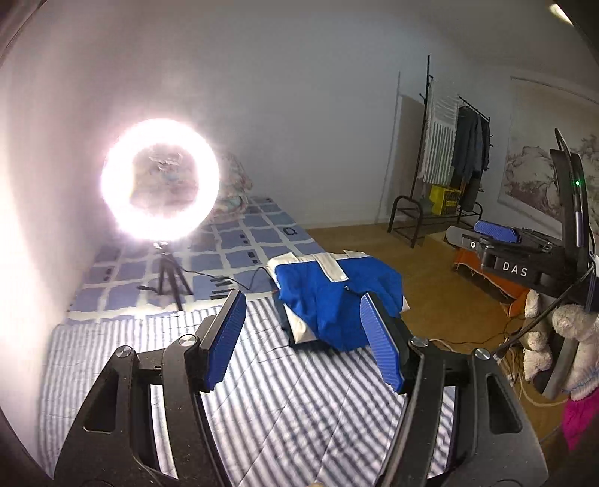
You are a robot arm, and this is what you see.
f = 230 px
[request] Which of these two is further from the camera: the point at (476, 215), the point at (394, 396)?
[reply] the point at (476, 215)
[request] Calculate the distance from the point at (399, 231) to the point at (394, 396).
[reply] 1.83 m
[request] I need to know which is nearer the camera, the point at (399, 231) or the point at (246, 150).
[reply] the point at (246, 150)
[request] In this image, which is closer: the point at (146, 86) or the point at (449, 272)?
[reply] the point at (146, 86)
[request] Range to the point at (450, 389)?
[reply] 0.35 m
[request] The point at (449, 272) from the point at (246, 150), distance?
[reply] 1.71 m
